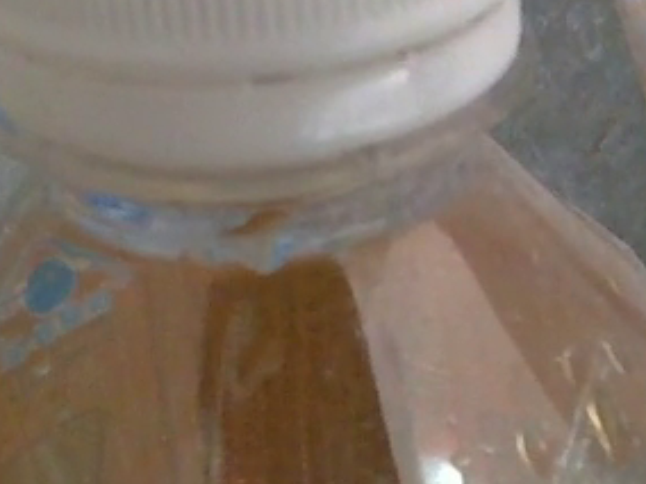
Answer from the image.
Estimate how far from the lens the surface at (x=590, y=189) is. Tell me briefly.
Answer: 589 millimeters.
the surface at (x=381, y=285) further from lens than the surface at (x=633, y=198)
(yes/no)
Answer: no
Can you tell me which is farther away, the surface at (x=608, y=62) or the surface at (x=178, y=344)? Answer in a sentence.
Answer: I'd go with the surface at (x=608, y=62).
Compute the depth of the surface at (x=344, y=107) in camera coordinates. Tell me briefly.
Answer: Estimated at 58 millimeters.
